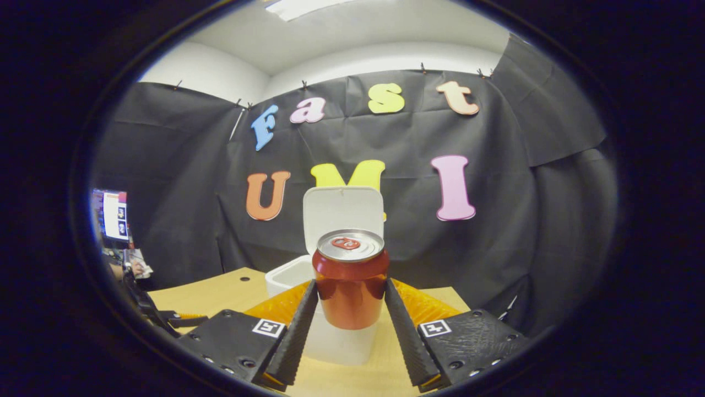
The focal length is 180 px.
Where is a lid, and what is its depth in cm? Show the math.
Pixel: (341, 207)
Opposite edges: (303, 221), (382, 217)
Size in pixels = √((382 − 303)² + (221 − 217)²) = 79 px
Physical size ≈ 19.1 cm
Distance = focal length × physical size ÷ size in pixels = 180 × 19.1 ÷ 79 = 43.5 cm
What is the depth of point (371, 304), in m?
0.117
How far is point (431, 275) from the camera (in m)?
0.666
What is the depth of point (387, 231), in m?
0.720
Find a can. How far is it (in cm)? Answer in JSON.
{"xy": [351, 258], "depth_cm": 10.9}
